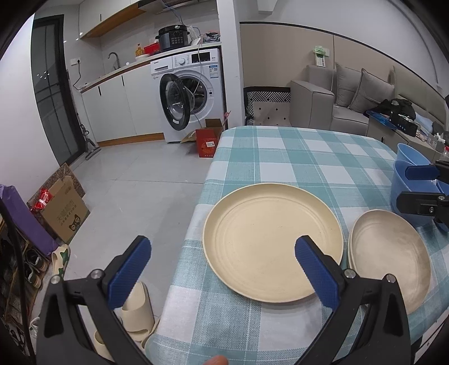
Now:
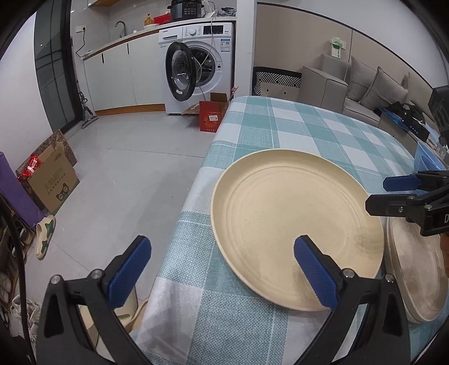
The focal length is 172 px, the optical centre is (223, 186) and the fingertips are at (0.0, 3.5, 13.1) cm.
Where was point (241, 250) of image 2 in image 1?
[226, 264]
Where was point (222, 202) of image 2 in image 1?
[211, 231]
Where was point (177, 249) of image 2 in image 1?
[183, 266]
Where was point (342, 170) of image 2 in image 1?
[311, 195]
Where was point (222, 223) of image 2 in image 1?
[211, 246]
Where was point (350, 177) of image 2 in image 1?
[318, 200]
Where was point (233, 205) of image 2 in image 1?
[220, 232]
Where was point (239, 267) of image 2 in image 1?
[224, 276]
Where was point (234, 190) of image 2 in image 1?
[221, 221]
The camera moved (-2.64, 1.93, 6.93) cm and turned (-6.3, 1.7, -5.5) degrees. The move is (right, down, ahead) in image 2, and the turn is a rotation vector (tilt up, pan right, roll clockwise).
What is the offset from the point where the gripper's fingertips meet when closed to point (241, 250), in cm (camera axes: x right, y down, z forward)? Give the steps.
Match in image 1: (226, 264)
Lens distortion: too large to triangulate
Estimated depth ≈ 14.0 cm
Right of the camera ≈ 1.6 cm
Down from the camera ≈ 5.5 cm
From the fingertips = (right, down, depth) - fingertips = (1.6, 5.5, 14.0) - (0.0, 3.5, 13.1) = (1.6, 2.0, 0.9) cm
Between the fingers? no
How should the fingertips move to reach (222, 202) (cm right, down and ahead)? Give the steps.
Match in image 1: (211, 231)
Lens distortion: small
Corrected for the turn = (211, 231) rotated by (6.3, -1.7, 5.5) degrees = (203, 210)
Parallax in x = 203 - 222 = -19 px
Pixels from centre = 203 - 223 = -20 px
Depth = (focal length · move right - pixels from centre · move ahead) / parallax = (172 · (-2.64) - (-20) · 6.93) / (-19) = (-454.08 - (-138.6)) / (-19) = -315.48 / (-19) = 16.6 cm
Right of the camera = (x - centre x) · depth / focal length = (222 - 223) · 16.6 / 172 = -0.1 cm
Down from the camera = (y - centre y) · depth / focal length = (202 - 186) · 16.6 / 172 = 1.5 cm
From the fingertips = (right, down, depth) - fingertips = (-0.1, 1.5, 16.6) - (0.0, 3.5, 13.1) = (-0.1, -2.0, 3.5) cm
Between the fingers? no
